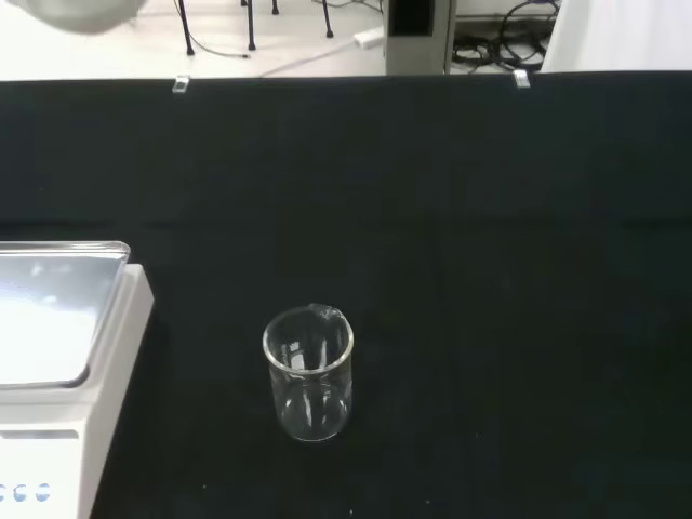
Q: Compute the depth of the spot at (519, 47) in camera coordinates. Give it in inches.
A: ~99.6 inches
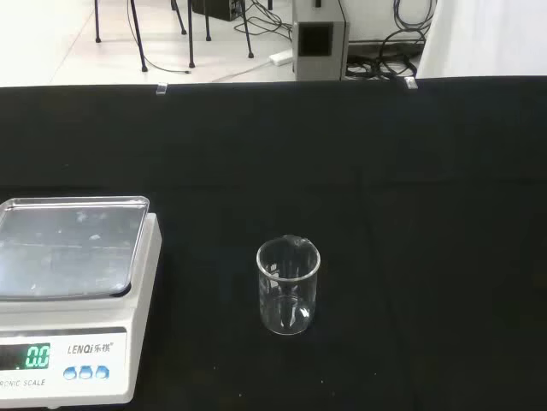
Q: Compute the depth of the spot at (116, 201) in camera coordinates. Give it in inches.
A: ~26.0 inches
